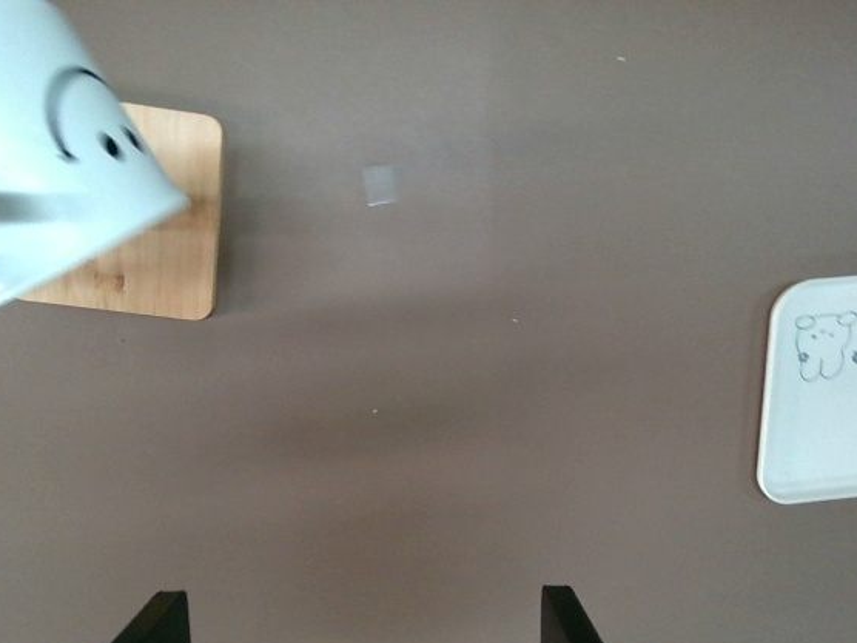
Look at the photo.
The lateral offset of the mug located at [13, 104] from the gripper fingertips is 11.5cm left.
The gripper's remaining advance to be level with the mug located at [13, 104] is 3.7cm.
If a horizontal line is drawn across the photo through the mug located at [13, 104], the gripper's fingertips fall below it.
